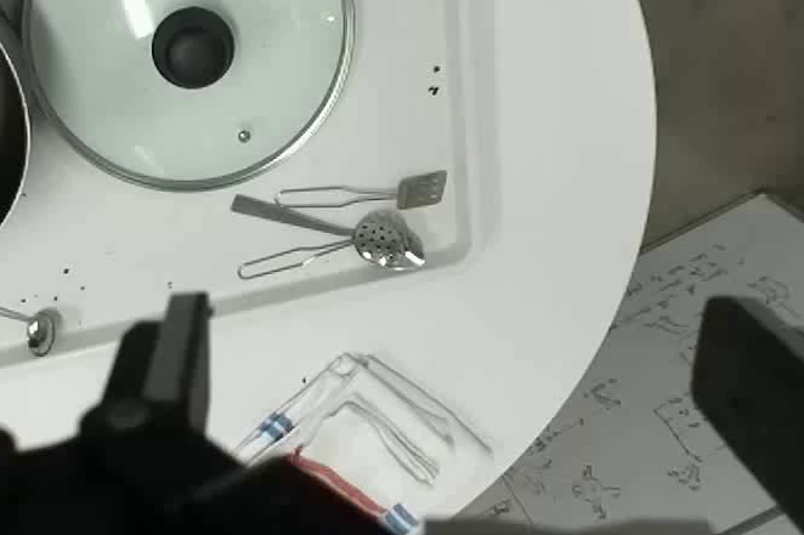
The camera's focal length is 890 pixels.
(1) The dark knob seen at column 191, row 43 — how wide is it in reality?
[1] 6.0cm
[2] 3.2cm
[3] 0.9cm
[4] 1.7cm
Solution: [1] 6.0cm
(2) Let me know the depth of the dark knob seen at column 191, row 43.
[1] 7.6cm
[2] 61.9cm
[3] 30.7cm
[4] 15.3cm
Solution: [2] 61.9cm
